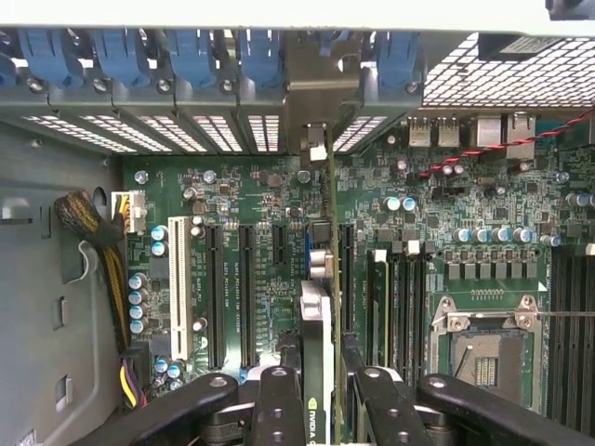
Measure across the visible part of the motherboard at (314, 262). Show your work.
True size ~ 27.4 cm
Opposite edges: (127, 258), (551, 269)
Apparent size = sqrt((551 - 127)**2 + (269 - 258)**2) = 424 px
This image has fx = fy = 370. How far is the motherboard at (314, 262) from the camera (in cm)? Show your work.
Depth = focal length * true size / apparent size = 370 * 27.4 / 424 = 23.9 cm
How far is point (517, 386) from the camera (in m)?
0.241
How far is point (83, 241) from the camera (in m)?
0.177
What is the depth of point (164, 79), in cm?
11.6
